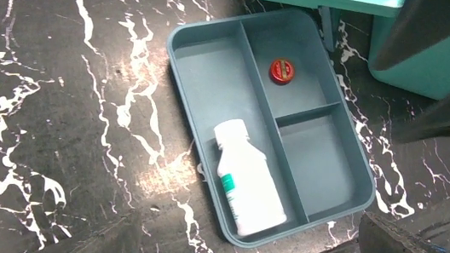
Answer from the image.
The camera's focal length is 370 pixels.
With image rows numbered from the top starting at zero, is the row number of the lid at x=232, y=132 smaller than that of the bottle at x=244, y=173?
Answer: yes
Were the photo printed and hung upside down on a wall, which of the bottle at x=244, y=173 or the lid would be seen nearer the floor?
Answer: the lid
